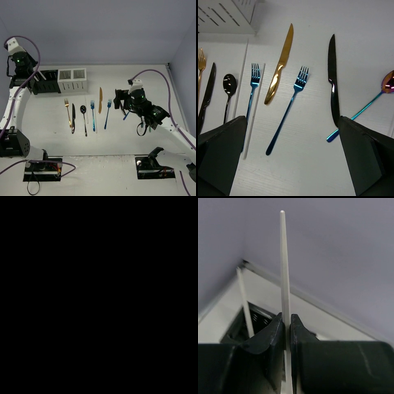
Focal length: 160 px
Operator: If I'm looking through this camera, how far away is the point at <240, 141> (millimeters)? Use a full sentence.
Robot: The point at <240, 141> has a depth from the camera of 134 mm.
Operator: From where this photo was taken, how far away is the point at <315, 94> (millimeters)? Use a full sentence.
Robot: The distance from the camera to the point at <315, 94> comes out to 360 mm.
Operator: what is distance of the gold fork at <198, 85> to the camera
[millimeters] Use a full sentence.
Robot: Along the camera's viewing axis, the gold fork at <198, 85> is 421 mm out.
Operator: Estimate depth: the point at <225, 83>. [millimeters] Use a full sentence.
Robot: Relative to the camera, the point at <225, 83> sits at a depth of 385 mm.
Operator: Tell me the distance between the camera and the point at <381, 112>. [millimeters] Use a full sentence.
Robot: The camera is separated from the point at <381, 112> by 328 mm.
